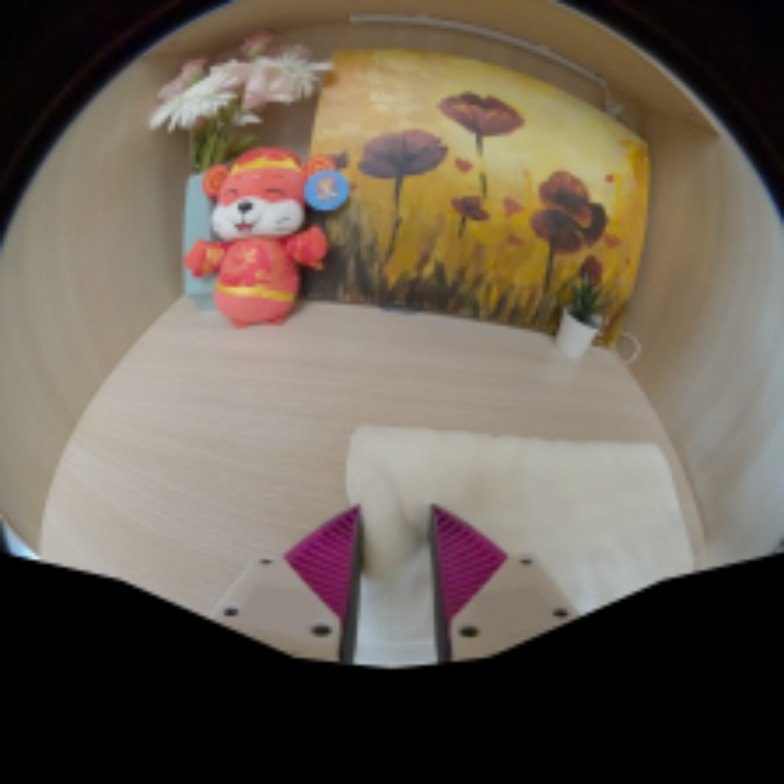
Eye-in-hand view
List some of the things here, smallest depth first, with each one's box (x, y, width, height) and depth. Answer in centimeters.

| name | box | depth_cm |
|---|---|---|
| red tiger plush toy | [186, 147, 143, 182] | 25.5 |
| light blue vase | [182, 175, 35, 137] | 26.5 |
| small potted plant | [556, 256, 53, 101] | 33.9 |

